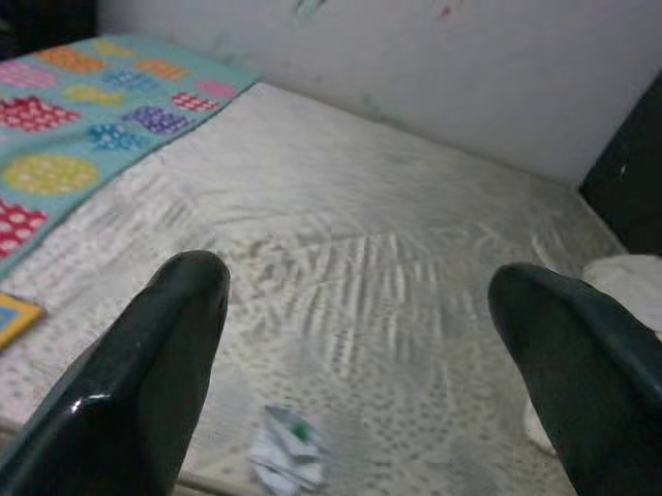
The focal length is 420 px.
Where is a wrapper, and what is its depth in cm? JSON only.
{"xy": [291, 450], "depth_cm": 43.5}
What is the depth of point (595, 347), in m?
0.07
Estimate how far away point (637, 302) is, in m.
0.70
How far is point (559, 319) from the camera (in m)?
0.08
